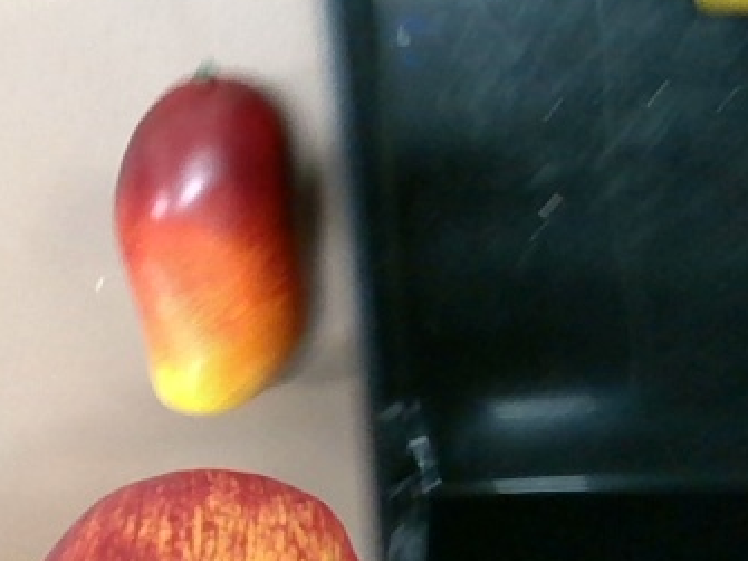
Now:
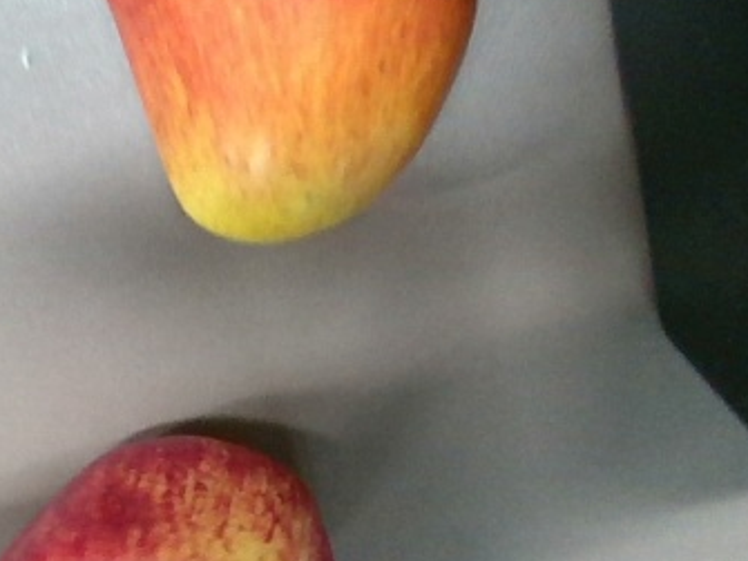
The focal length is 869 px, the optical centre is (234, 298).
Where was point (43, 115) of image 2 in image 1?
[104, 311]
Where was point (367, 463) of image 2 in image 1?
hidden
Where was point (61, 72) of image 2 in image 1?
[116, 293]
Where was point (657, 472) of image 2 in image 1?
hidden
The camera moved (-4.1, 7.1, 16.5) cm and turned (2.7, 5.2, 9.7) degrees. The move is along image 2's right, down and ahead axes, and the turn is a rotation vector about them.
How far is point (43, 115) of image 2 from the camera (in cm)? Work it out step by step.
In image 1: (104, 311)
Lens distortion: small
With the camera's turn undone = (104, 311) rotated by (-2.7, -5.2, -9.7) degrees = (30, 381)
Shift in y = 381 - 115 = 266 px
Pixels from centre = 381 - 298 = 83 px
Depth = (focal length × move down - pixels from centre × move ahead) / shift = (869 × 7.1 - 83 × 16.5) / 266 = (6169.9 - 1369.5) / 266 = 4800.4 / 266 = 18.0 cm
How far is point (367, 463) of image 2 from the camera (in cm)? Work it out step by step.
In image 1: hidden, so can't triangulate
Depth ≈ 19.9 cm
